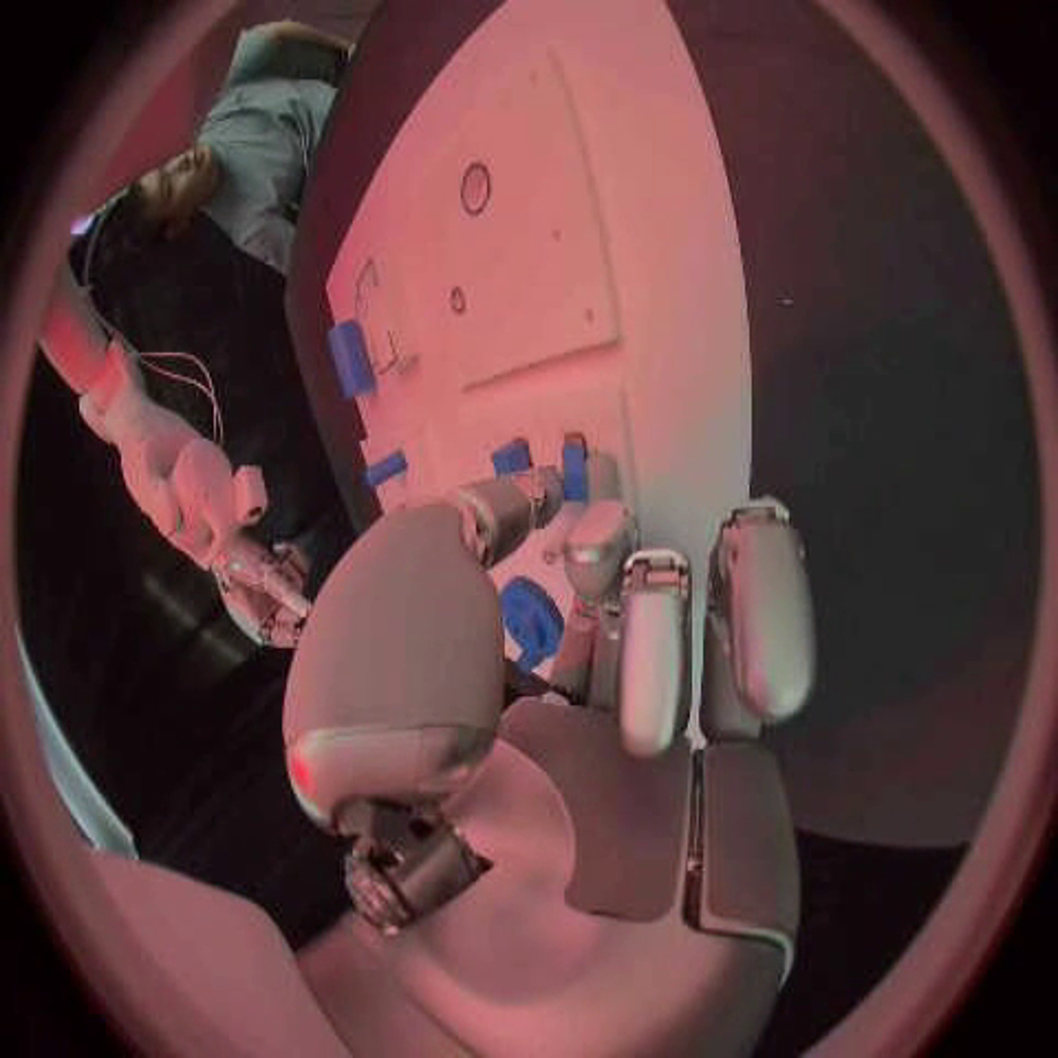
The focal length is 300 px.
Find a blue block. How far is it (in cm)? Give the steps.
Pixel: (347, 340)
Opposite edges: (341, 322), (360, 392)
Apparent size = √((360 - 341)² + (392 - 322)²) = 73 px
Actual size ≈ 5.9 cm
Distance = focal length × actual size / apparent size = 300 × 5.9 / 73 = 24.2 cm
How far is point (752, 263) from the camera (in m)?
0.07
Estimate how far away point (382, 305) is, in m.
0.18
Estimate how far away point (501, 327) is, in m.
0.14
